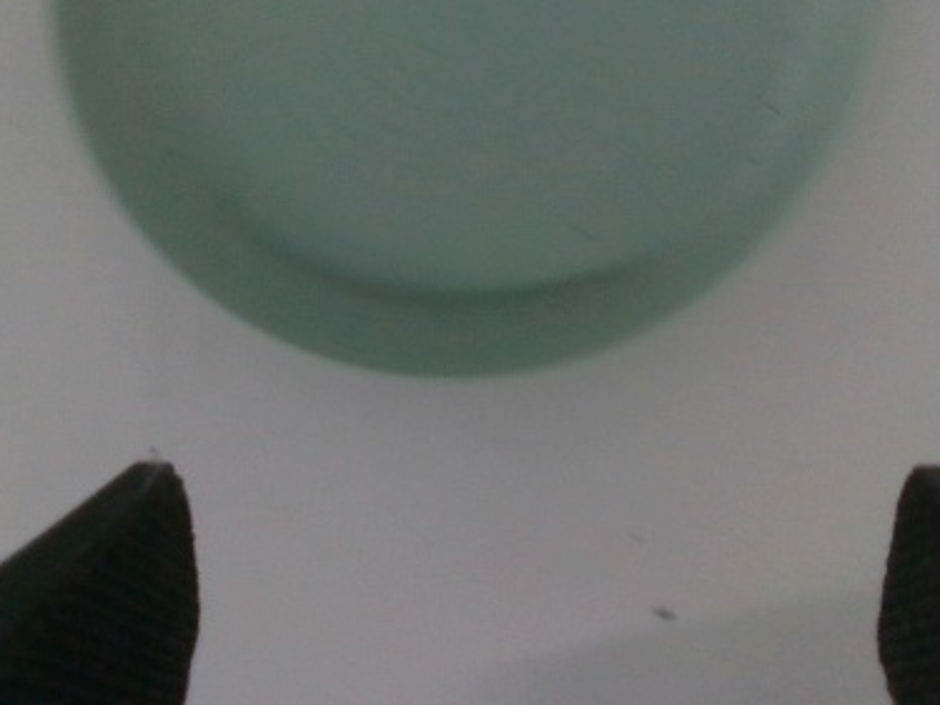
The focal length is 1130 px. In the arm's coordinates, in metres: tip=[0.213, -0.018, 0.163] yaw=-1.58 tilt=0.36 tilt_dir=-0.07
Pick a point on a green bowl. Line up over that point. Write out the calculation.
Green bowl: pixel (462, 31)
Where the gripper would land: (488, 401)
Error right in the image ≈ -0.006 m
Error up in the image ≈ 0.089 m
Image right, in the arm's axes = (cos(yaw), sin(yaw)) = (cos(-1.58), sin(-1.58)) = (-0.009, -1.000)
Image up, in the arm's axes = (-sin(yaw), cos(yaw)) = (1.000, -0.009)
Move = error right * image right + error up * image up = -0.006 * (-0.009, -1.000) + 0.089 * (1.000, -0.009) = (0.089, 0.005) m
Goal = tip + move = (0.213, -0.018) + (0.089, 0.005) = (0.302, -0.013) m
Length of the move = sqrt(0.089^2 + 0.005^2) = 0.089 m
Already lined up (within 0.02 m)? 0.089 >= 0.02, so no
